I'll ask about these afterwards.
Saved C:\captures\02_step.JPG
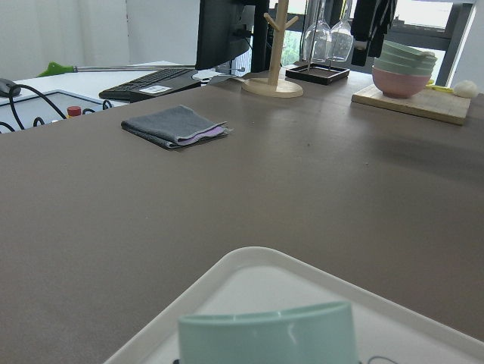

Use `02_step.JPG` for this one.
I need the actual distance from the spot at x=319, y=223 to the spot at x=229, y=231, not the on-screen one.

Approx. 9.2 cm.

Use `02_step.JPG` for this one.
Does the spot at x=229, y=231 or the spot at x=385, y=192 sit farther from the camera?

The spot at x=385, y=192.

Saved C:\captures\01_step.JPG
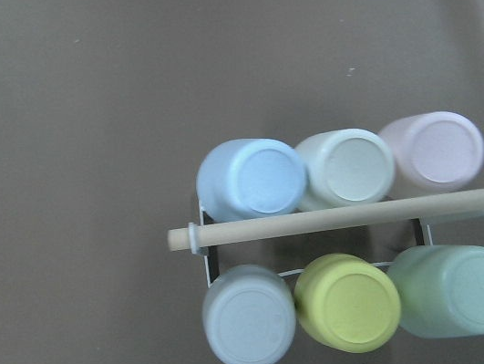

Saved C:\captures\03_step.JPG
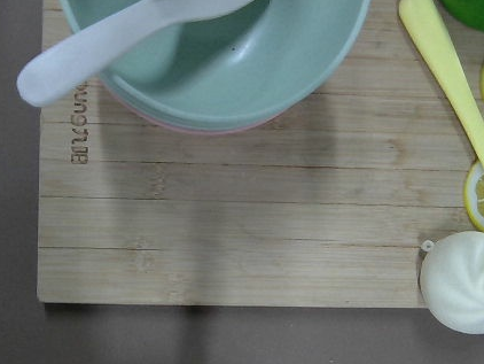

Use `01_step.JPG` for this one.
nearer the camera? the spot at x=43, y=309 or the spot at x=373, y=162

The spot at x=373, y=162.

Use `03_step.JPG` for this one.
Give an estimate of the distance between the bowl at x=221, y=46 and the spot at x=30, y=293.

Approx. 19.2 cm.

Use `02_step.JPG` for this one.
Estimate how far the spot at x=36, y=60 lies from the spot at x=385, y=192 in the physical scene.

Approx. 258.0 cm.

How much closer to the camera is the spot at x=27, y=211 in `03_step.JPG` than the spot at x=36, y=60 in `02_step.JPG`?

199.4 cm.

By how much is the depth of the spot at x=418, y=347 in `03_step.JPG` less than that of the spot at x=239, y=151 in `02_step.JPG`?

15.8 cm.

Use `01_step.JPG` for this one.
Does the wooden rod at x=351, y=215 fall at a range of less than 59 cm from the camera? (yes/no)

Yes.

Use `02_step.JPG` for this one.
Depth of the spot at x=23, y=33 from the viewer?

Approx. 220.7 cm.

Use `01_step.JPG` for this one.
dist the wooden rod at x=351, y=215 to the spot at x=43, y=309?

Approx. 32.3 cm.

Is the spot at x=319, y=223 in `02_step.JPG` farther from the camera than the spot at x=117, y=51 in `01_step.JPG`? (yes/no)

No.

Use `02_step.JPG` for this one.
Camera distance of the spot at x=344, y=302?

Approx. 25.7 cm.

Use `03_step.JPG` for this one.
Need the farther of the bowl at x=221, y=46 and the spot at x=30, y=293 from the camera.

The spot at x=30, y=293.

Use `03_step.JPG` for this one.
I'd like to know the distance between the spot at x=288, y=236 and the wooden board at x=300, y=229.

Approx. 0.9 cm.

